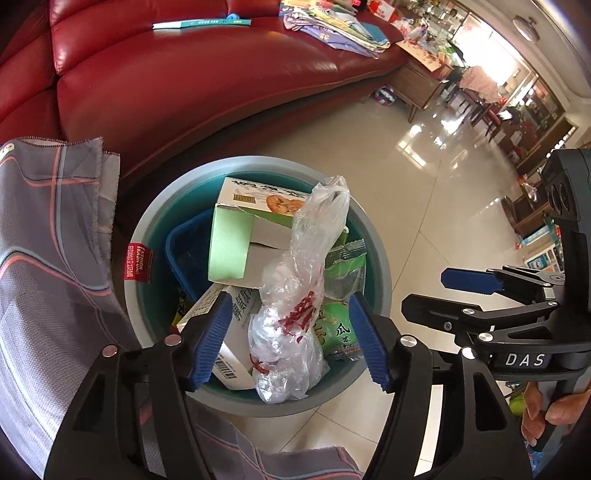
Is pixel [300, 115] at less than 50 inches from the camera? yes
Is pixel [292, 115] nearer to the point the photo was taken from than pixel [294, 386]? no
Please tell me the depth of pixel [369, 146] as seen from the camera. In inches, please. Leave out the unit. 41.1
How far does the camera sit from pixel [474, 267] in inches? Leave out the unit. 36.0
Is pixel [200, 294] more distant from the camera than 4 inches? yes
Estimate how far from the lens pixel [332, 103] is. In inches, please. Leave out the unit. 30.9
